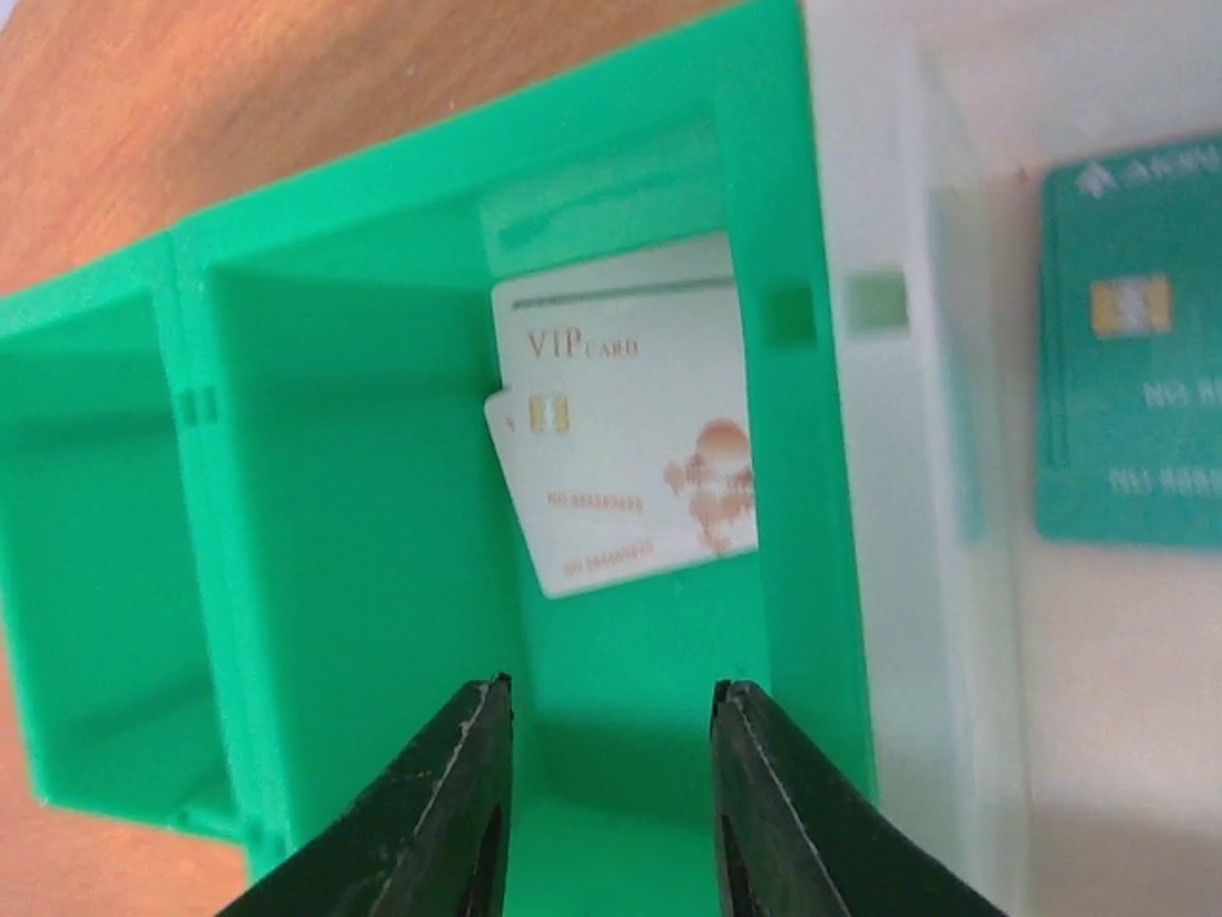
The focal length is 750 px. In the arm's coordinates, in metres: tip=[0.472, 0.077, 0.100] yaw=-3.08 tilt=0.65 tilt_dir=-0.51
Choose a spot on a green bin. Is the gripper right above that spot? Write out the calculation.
Green bin: pixel (264, 549)
Going straight down, the gripper lands at: (812, 572)
Offset right in the picture ≈ -0.082 m
Offset up in the picture ≈ 0.010 m
Picture right, in the arm's axes = (cos(yaw), sin(yaw)) = (cos(-3.08), sin(-3.08)) = (-0.998, -0.062)
Picture up, in the arm's axes = (-sin(yaw), cos(yaw)) = (0.062, -0.998)
Move = offset right × picture right + offset up × picture up = -0.082 × (-0.998, -0.062) + 0.010 × (0.062, -0.998) = (0.082, -0.005) m
Target = tip + move = (0.472, 0.077) + (0.082, -0.005) = (0.554, 0.072) m
Length of the move = √(0.082² + (-0.005)²) = 0.082 m
Lined up (within 0.02 m)? 0.082 ≥ 0.02, so no
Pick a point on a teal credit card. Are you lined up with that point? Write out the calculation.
Teal credit card: pixel (1131, 277)
Going straight down, the gripper lands at: (812, 572)
Offset right in the picture ≈ 0.054 m
Offset up in the picture ≈ 0.060 m
Picture right, in the arm's axes = (cos(yaw), sin(yaw)) = (cos(-3.08), sin(-3.08)) = (-0.998, -0.062)
Picture up, in the arm's axes = (-sin(yaw), cos(yaw)) = (0.062, -0.998)
Move = offset right × picture right + offset up × picture up = 0.054 × (-0.998, -0.062) + 0.060 × (0.062, -0.998) = (-0.050, -0.063) m
Target = tip + move = (0.472, 0.077) + (-0.050, -0.063) = (0.422, 0.014) m
Length of the move = √((-0.050)² + (-0.063)²) = 0.080 m
Lined up (within 0.02 m)? 0.080 ≥ 0.02, so no
